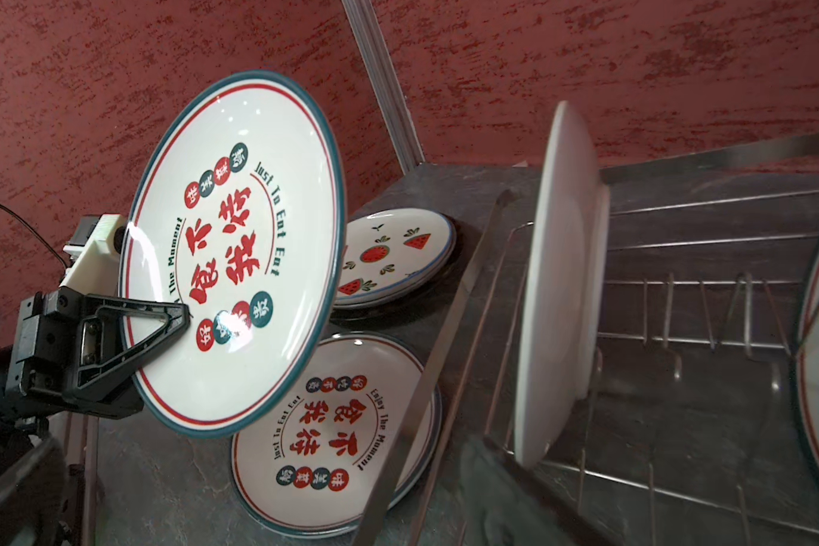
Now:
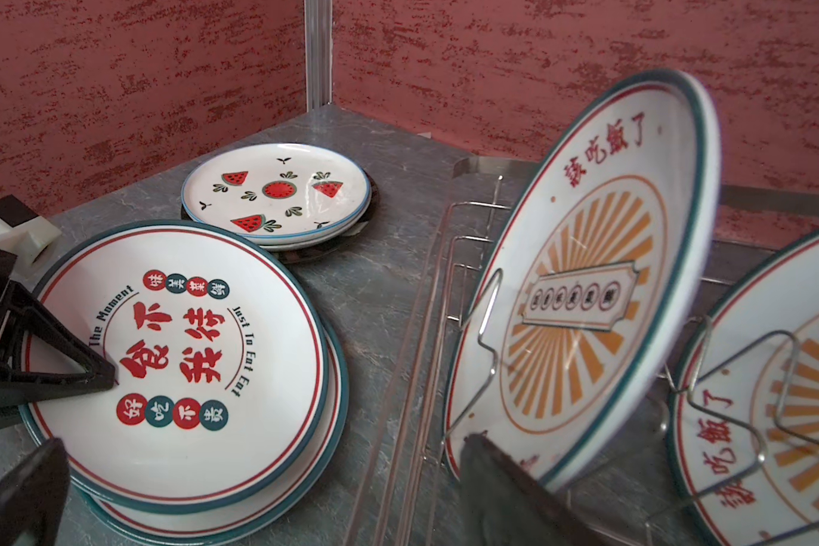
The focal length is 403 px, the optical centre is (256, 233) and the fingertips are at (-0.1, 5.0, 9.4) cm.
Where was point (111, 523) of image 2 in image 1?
[265, 521]
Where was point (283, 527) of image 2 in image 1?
[398, 526]
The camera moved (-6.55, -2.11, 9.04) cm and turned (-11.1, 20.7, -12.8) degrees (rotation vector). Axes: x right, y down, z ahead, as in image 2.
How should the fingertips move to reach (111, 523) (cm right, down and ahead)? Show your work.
Match in image 1: (265, 521)
Lens distortion: small
With the camera's turn undone = (265, 521) rotated by (11.1, -20.7, 12.8) degrees = (66, 413)
Disparity in y = 413 - 523 = -110 px
Pixels from centre = 413 - 233 = 180 px
Depth = (focal length * move down - pixels from centre * move ahead) / disparity = (403 * (-2.11) - 180 * 9.04) / (-110) = (-850.33 - 1627.2) / (-110) = -2477.53 / (-110) = 22.5 cm
Right of the camera ~ -8.1 cm
Down from the camera ~ 15.2 cm
Offset = (right, down, depth) - fingertips = (-8.1, 15.2, 22.5) - (-0.1, 5.0, 9.4) = (-8.0, 10.2, 13.1) cm
Would the fingertips close on that exact spot? no
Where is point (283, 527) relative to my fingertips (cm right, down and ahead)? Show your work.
Match in image 1: (398, 526)
Lens distortion: small
With the camera's turn undone = (398, 526) rotated by (11.1, -20.7, 12.8) degrees = (191, 419)
Disparity in y = 419 - 527 = -108 px
Pixels from centre = 419 - 233 = 186 px
Depth = (focal length * move down - pixels from centre * move ahead) / disparity = (403 * (-2.11) - 186 * 9.04) / (-108) = (-850.33 - 1681.44) / (-108) = -2531.77 / (-108) = 23.4 cm
Right of the camera ~ 1.5 cm
Down from the camera ~ 16.0 cm
Offset = (right, down, depth) - fingertips = (1.5, 16.0, 23.4) - (-0.1, 5.0, 9.4) = (1.6, 11.0, 14.0) cm
Would the fingertips close on that exact spot? no
